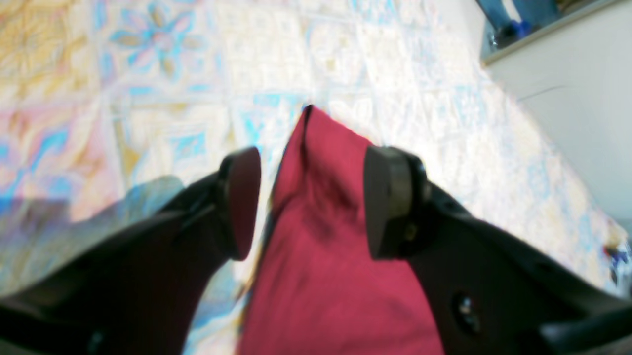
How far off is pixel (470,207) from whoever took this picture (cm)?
Depth: 39.3 cm.

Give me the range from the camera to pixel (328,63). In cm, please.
About 30.3 cm from the camera.

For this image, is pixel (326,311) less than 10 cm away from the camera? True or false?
false

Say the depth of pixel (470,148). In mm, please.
Estimated at 427 mm.

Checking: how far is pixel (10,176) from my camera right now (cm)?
The camera is 15.2 cm from pixel (10,176).

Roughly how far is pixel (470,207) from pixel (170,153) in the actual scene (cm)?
My estimate is 39.0 cm.

